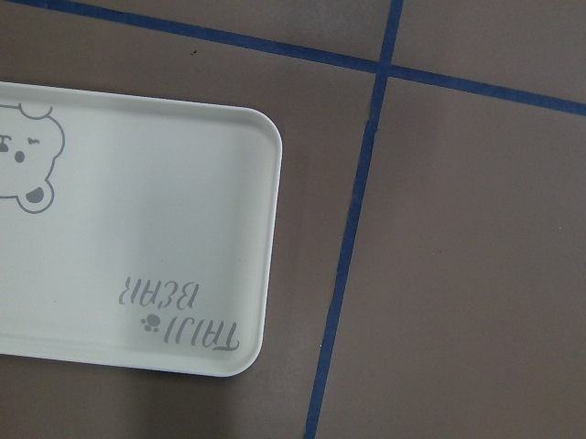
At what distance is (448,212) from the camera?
36.4 cm

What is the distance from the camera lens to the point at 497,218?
1.197 ft

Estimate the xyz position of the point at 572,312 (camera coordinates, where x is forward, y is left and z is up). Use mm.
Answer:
(369, -244, -83)

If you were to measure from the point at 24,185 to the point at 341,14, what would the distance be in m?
0.303

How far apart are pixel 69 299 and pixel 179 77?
210 millimetres

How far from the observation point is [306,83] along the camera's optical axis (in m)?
0.358

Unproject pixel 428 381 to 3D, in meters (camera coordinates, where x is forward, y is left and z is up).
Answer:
(0.368, -0.116, -0.143)

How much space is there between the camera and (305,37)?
35.7cm

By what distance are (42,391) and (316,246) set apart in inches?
10.49

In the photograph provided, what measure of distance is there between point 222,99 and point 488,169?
235 millimetres

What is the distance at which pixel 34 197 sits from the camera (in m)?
0.356

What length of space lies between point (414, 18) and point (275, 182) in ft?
0.598

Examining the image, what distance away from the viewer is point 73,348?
358 mm

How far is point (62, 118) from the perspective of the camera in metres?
0.354

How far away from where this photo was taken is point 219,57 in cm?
35.6

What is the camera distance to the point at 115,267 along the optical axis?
0.359m

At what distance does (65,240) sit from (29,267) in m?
0.038

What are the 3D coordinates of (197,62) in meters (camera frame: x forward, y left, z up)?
(0.356, 0.081, 0.131)
